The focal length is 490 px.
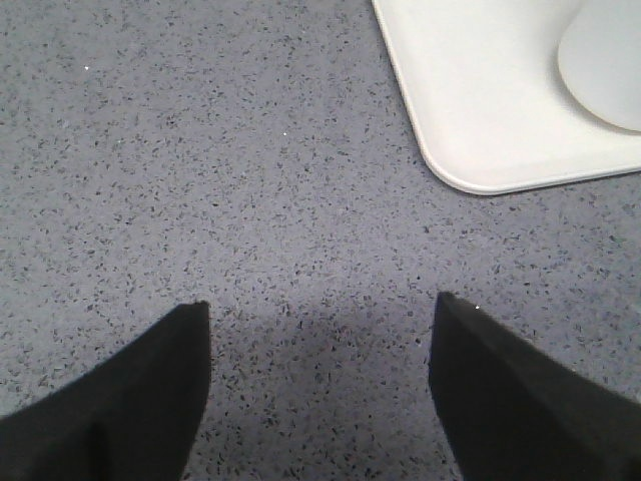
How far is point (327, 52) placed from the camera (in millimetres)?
319

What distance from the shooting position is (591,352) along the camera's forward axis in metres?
0.236

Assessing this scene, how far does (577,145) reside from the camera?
0.288 meters

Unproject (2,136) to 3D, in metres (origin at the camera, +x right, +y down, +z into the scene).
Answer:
(-0.184, -0.047, 0.286)

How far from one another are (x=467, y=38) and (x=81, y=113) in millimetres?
247

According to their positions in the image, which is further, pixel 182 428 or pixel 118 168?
pixel 118 168

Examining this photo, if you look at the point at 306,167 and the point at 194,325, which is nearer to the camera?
the point at 194,325

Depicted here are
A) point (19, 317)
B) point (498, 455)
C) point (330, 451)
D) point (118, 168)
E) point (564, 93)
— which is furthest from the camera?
point (564, 93)

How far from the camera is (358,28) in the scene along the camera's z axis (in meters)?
0.329

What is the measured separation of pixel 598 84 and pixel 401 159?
118 millimetres

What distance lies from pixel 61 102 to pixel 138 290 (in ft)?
0.439

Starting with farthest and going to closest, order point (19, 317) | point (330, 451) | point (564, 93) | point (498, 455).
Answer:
point (564, 93) > point (19, 317) > point (330, 451) > point (498, 455)

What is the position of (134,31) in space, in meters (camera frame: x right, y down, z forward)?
(-0.122, -0.122, 0.324)

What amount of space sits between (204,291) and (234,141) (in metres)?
0.091

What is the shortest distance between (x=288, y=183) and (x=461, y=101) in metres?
0.119

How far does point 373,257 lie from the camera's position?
25.6 cm

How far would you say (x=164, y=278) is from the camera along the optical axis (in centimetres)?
24.9

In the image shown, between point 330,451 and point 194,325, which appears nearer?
point 194,325

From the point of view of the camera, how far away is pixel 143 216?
0.866ft

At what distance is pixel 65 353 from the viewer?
23.2cm

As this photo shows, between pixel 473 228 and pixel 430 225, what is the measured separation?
0.90 inches

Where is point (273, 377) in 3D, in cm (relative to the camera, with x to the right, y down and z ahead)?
(-2.2, 7.4, 22.8)

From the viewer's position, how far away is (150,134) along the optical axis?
0.288 metres
